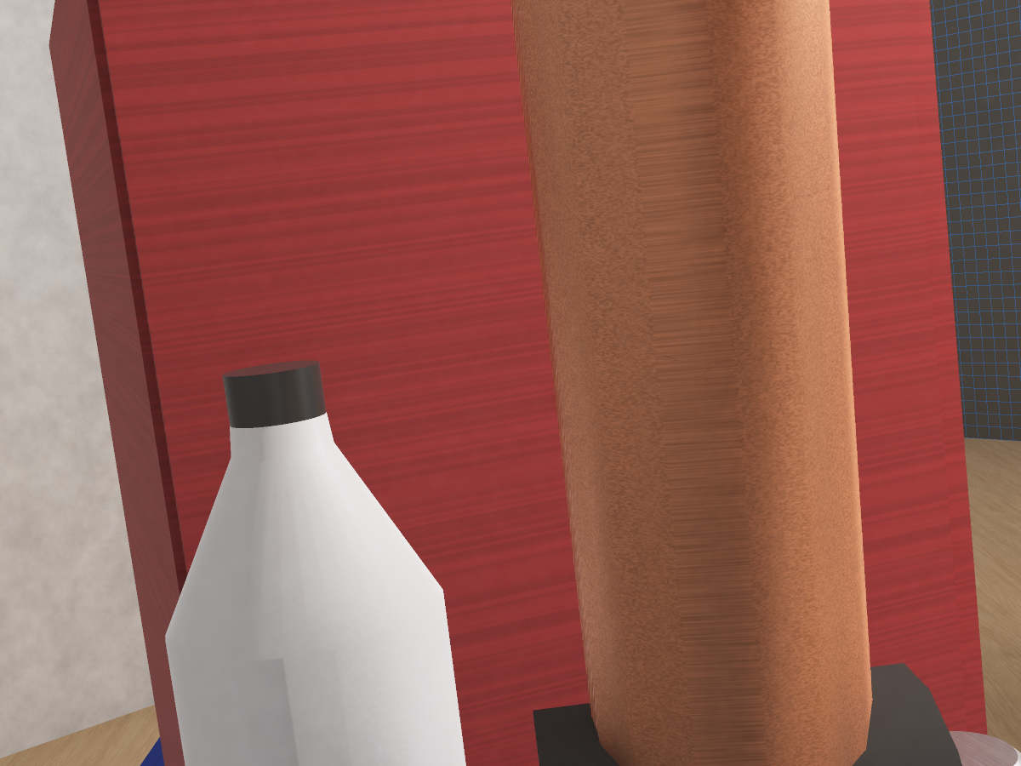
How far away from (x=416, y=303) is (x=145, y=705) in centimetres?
261.1

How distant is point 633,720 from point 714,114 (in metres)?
0.147

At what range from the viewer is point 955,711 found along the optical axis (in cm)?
59.5

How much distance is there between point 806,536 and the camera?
1.050ft

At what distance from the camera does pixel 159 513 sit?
517mm

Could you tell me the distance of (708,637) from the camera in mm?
322

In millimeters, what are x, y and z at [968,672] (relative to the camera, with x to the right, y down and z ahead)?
(200, 126, 602)

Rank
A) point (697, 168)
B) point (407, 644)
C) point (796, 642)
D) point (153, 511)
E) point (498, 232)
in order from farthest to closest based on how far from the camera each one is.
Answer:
point (153, 511), point (498, 232), point (407, 644), point (796, 642), point (697, 168)

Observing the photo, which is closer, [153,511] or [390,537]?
[390,537]

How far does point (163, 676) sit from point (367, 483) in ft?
0.777

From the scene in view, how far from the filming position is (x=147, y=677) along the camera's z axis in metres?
2.906

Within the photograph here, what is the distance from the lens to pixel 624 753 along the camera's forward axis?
1.132ft

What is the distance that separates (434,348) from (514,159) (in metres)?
0.075

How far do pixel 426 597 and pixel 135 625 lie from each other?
261.3 centimetres

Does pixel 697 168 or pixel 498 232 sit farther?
pixel 498 232

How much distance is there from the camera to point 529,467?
51.9 centimetres

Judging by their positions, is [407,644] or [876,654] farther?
[876,654]

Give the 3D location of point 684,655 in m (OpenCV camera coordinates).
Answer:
(0.041, 0.064, 0.324)

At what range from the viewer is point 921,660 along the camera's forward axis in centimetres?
58.6

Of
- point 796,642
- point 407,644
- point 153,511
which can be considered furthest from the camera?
point 153,511

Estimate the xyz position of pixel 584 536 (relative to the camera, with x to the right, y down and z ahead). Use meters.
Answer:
(0.018, 0.038, 0.339)

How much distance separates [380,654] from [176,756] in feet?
1.052

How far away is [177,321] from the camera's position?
47.2 cm
